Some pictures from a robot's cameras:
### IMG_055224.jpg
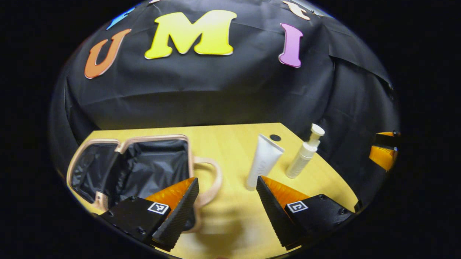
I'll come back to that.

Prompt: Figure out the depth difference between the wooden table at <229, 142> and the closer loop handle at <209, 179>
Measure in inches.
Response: 5.8

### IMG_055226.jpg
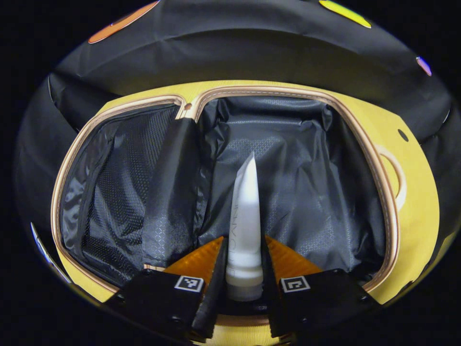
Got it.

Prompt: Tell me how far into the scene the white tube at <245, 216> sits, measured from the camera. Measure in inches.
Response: 5.0

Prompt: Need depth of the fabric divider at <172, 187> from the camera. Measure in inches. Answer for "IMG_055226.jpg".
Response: 4.5

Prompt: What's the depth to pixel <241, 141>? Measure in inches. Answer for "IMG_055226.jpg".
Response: 8.1

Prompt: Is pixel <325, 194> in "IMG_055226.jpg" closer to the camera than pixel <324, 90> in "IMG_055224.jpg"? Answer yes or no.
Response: Yes.

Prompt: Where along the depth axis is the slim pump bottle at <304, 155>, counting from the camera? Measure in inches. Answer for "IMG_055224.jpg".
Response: 10.0

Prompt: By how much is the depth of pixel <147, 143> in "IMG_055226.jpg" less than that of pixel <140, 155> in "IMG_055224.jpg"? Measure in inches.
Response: 4.5

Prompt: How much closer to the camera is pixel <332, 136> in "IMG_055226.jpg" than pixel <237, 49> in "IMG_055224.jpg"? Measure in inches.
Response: 6.7

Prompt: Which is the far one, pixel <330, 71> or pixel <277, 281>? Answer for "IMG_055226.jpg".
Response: pixel <330, 71>

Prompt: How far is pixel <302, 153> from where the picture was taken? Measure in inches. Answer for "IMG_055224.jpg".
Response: 10.1

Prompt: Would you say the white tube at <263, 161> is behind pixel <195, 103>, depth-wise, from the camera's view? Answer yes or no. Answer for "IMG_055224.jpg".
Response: No.

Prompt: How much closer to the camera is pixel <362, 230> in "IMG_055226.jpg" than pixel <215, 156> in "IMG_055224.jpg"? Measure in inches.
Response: 9.4

